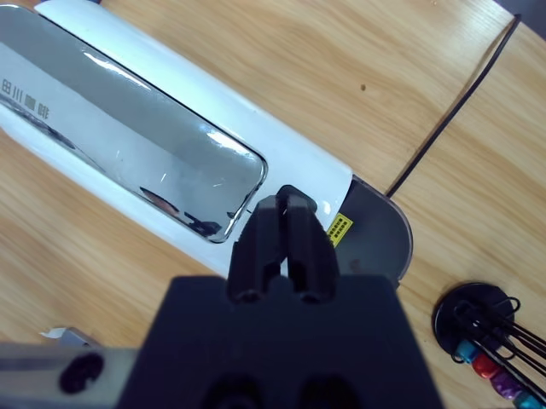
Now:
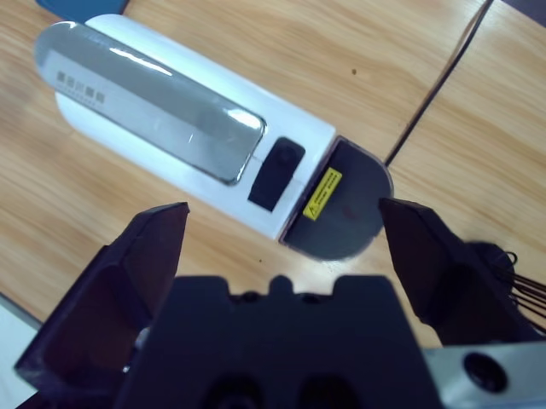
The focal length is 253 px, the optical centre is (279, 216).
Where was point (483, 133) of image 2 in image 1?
[495, 167]
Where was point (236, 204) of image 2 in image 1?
[220, 262]
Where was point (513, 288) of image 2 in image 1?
[511, 337]
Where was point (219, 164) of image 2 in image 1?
[201, 214]
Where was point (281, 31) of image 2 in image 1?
[286, 33]
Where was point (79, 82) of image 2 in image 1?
[17, 88]
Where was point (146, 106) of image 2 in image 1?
[104, 127]
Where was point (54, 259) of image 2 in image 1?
[9, 270]
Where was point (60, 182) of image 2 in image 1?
[19, 183]
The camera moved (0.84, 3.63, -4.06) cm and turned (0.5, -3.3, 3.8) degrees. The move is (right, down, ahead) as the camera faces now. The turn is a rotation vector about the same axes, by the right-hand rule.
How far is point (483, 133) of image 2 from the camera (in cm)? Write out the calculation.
In image 1: (495, 167)
Lens distortion: small
Corrected for the turn = (495, 167) rotated by (-0.5, 3.3, -3.8) degrees = (517, 151)
Disparity in x = 517 - 483 = 34 px
Pixels from centre = 517 - 279 = 238 px
Depth = (focal length · move right - pixels from centre · move ahead) / disparity = (253 · 0.84 - 238 · (-4.06)) / 34 = (212.52 - (-966.28)) / 34 = 1178.8 / 34 = 34.7 cm
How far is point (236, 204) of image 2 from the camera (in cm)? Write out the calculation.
In image 1: (220, 262)
Lens distortion: small
Corrected for the turn = (220, 262) rotated by (-0.5, 3.3, -3.8) degrees = (238, 267)
Disparity in y = 267 - 204 = 63 px
Pixels from centre = 267 - 216 = 51 px
Depth = (focal length · move down - pixels from centre · move ahead) / disparity = (253 · 3.63 - 51 · (-4.06)) / 63 = (918.39 - (-207.06)) / 63 = 1125.45 / 63 = 17.9 cm
